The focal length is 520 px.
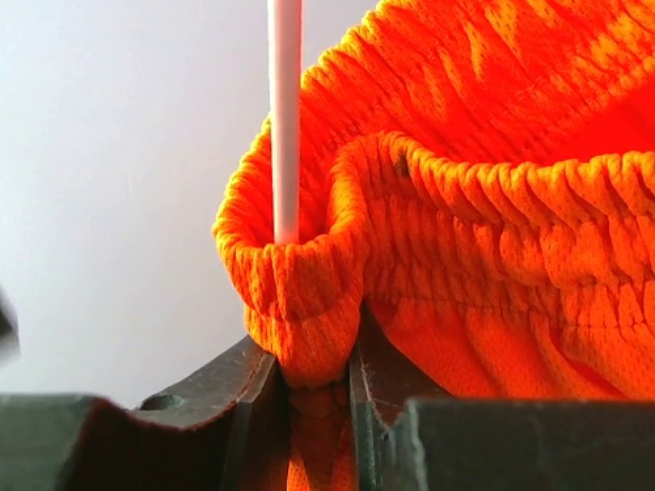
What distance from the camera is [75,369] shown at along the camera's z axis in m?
0.50

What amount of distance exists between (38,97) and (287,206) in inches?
20.21

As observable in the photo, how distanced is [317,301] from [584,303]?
0.264 feet

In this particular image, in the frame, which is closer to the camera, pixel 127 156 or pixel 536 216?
pixel 536 216

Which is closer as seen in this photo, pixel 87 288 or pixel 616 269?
pixel 616 269

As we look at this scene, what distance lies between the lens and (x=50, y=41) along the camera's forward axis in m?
0.52

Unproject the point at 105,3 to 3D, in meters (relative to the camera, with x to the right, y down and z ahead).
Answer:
(-0.226, -0.247, 0.527)

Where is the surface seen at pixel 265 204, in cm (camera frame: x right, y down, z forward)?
(-1.4, -0.9, 11.7)

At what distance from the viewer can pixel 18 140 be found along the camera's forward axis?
20.17 inches

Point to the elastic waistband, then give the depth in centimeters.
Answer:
(311, 316), 10.1 centimeters

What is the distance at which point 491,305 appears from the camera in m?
0.14

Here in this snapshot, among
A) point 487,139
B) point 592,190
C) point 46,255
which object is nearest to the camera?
point 592,190

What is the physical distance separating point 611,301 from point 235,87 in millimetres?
458

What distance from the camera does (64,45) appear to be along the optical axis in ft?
1.71

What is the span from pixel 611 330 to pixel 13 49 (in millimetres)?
591

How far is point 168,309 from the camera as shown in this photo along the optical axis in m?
0.52

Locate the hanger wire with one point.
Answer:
[284, 93]

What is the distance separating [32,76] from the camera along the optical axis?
51.8cm

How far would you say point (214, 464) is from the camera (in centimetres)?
5.6
